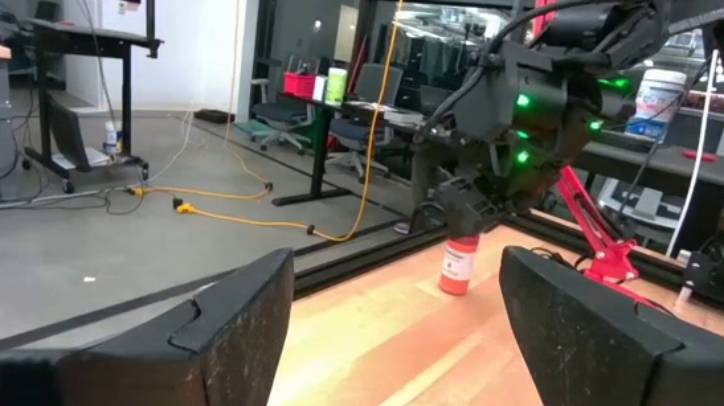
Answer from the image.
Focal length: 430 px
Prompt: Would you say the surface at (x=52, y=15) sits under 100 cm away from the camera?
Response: No.

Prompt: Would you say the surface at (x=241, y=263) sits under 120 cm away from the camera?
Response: No.

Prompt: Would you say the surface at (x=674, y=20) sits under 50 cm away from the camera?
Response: Yes.

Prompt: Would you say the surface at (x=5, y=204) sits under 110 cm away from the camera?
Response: No.

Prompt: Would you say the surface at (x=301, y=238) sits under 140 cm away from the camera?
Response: No.

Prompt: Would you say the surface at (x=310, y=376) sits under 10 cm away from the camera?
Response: No.

